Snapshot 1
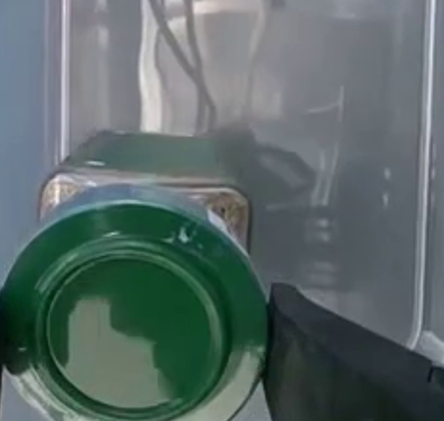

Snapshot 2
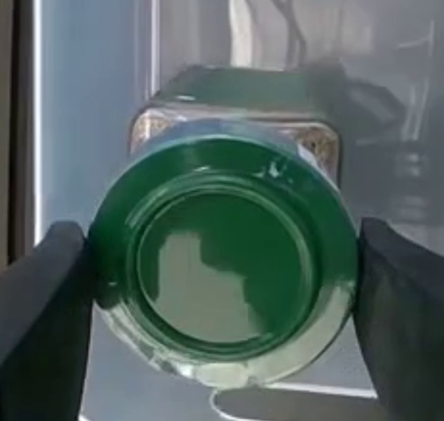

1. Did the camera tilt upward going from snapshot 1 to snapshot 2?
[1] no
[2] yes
1
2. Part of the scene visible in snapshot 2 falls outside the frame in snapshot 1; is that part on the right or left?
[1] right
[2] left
2
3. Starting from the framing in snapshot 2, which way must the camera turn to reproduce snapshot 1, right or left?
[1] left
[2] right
2
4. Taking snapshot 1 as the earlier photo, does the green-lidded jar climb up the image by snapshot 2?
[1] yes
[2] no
1
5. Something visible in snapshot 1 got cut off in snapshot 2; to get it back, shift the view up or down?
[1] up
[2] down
1
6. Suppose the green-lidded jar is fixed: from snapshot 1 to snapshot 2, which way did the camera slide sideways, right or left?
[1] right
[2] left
2
